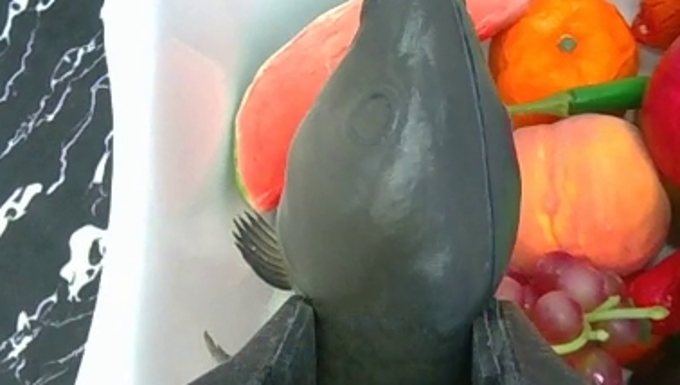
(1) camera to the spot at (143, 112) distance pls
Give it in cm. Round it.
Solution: 27
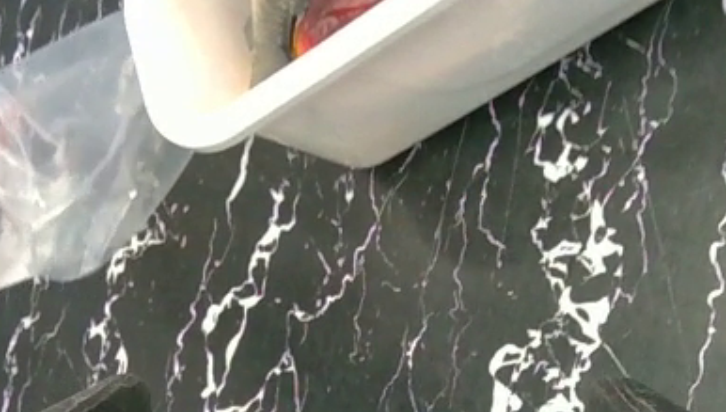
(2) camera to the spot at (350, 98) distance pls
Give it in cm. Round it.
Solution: 41
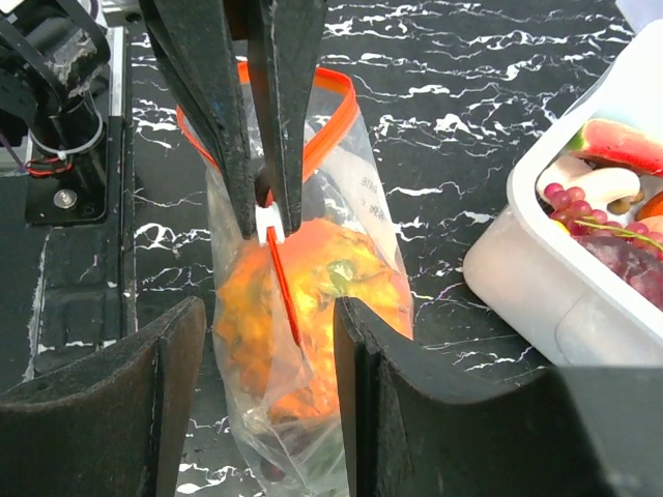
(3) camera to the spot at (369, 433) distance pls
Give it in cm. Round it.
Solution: 9
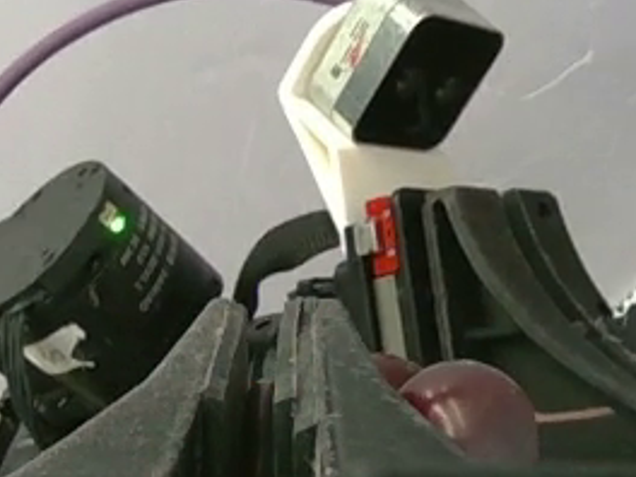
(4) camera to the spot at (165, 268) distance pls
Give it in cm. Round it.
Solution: 30
